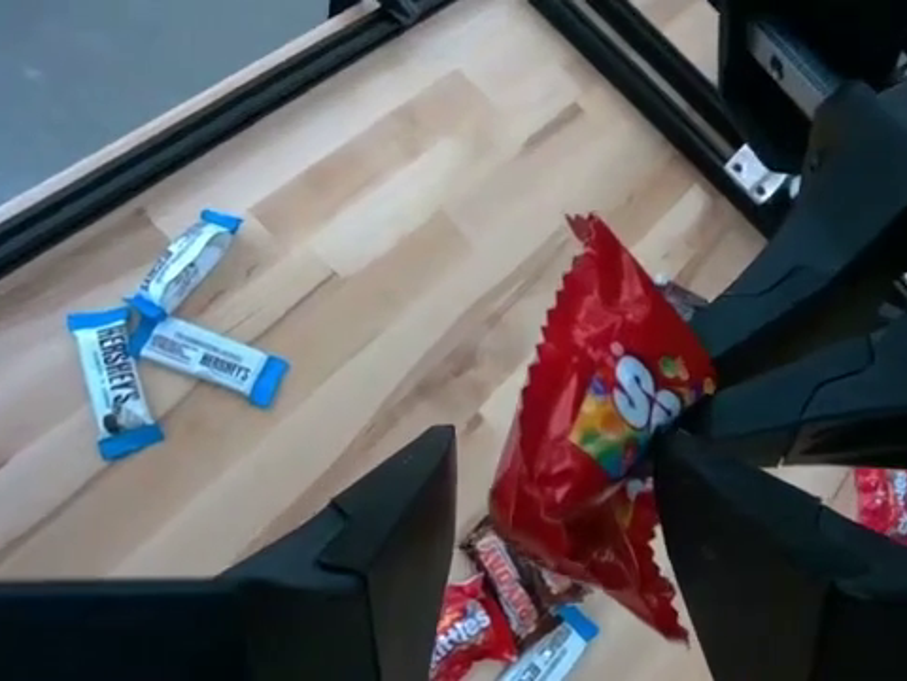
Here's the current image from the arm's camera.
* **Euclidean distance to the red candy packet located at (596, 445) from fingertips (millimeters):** 19
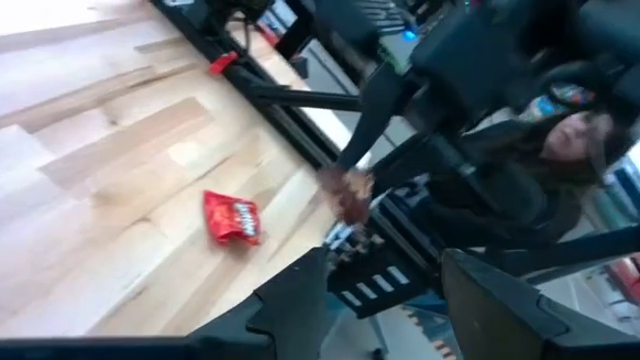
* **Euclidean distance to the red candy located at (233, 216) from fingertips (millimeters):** 355
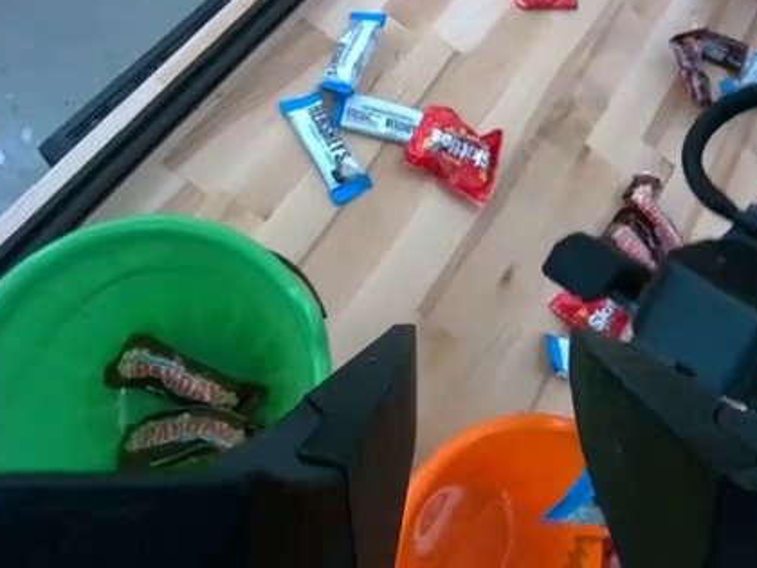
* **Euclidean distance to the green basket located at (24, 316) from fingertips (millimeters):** 273
